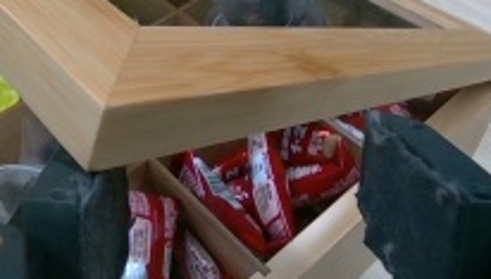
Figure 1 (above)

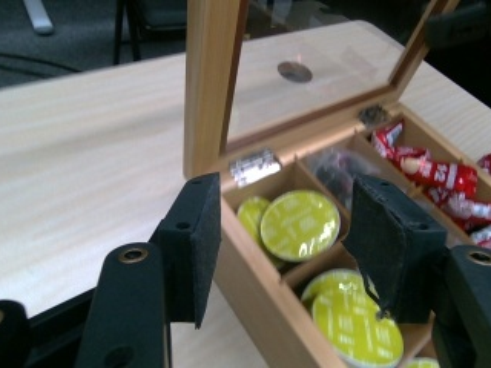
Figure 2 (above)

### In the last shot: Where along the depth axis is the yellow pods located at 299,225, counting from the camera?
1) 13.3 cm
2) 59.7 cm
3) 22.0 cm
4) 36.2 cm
3)

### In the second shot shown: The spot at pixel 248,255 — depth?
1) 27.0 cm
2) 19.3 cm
2)

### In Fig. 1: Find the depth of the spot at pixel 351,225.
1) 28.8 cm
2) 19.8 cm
2)

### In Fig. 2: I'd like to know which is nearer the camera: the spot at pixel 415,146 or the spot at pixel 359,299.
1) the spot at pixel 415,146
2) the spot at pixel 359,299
2)

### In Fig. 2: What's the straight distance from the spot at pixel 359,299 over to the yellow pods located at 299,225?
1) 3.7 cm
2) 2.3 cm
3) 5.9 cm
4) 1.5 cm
3)

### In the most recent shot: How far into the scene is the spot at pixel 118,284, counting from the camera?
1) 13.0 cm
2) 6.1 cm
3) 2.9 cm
2)

